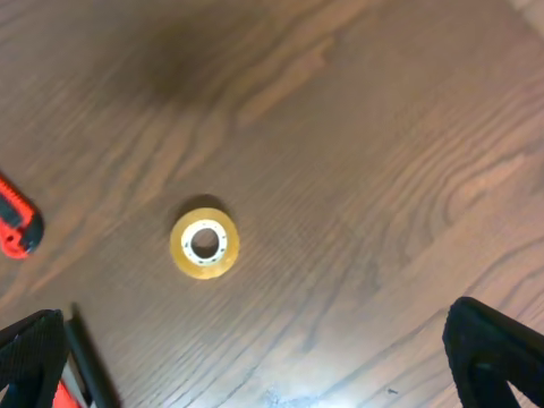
Range to point 319,292, in inches? Answer: I'd say 12.3 in.
Depth of point 525,218 from the viewer, in inches? Answer: 13.5 in or so.
Give me the depth of point 221,145. Use inches. Answer: I'd say 12.5 in.
Is point 127,47 nearer than 30 in to the camera or not? (yes/no) Answer: Yes.
How far away does point 211,40 sit from the point where this was shot, in inches? Answer: About 12.8 in from the camera.
Is the separation between point 360,81 and the camera under 9 in? (yes/no) Answer: No.
Find the depth of point 336,66. Use inches. Answer: 13.3 in from the camera.
